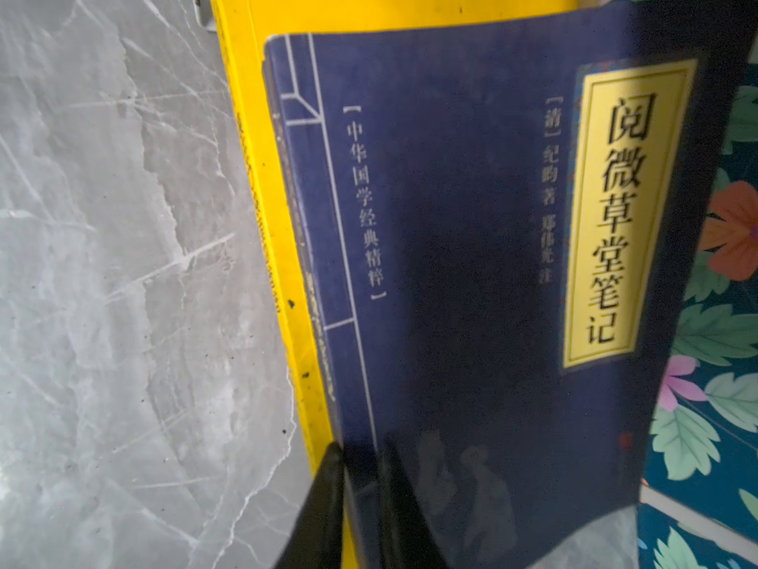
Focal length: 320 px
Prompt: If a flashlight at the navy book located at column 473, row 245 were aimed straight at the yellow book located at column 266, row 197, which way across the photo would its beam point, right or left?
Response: left

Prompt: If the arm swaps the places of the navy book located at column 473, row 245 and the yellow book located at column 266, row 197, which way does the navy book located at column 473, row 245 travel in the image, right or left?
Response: left

